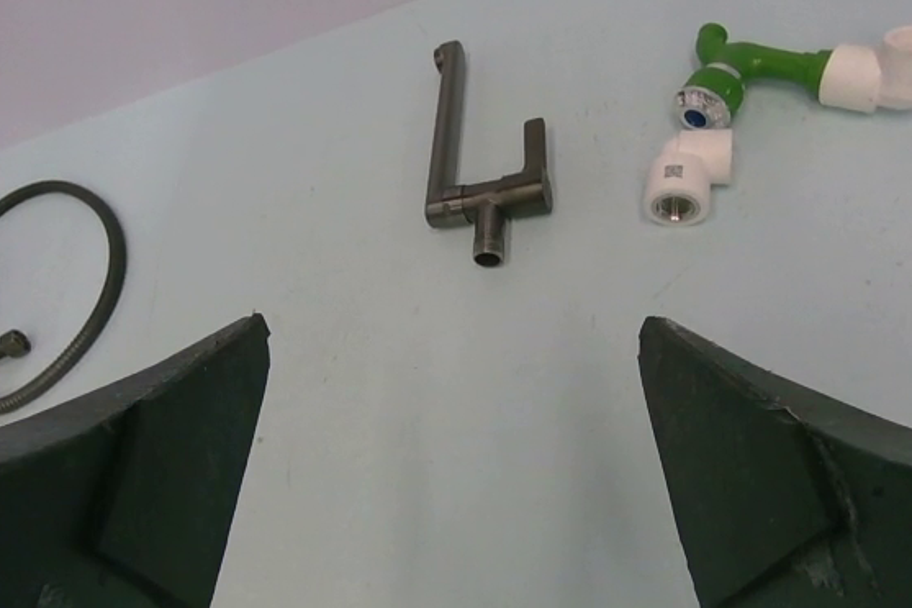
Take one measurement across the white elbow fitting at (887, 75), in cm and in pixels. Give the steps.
Real size ≈ 4.0 cm
Edge pixels: (884, 36), (890, 107)
Size in the image = √((890 - 884)² + (107 - 36)²) = 71 px
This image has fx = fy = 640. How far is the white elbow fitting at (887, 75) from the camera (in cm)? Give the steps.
Distance from the camera = focal length × real size / size in the image = 640 × 4.0 / 71 = 36.1 cm
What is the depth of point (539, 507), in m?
0.328
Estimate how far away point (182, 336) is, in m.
0.496
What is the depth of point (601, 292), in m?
0.385
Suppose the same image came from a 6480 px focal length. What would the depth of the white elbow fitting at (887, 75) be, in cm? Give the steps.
Distance from the camera = focal length × real size / size in the image = 6480 × 4.0 / 71 = 365.1 cm
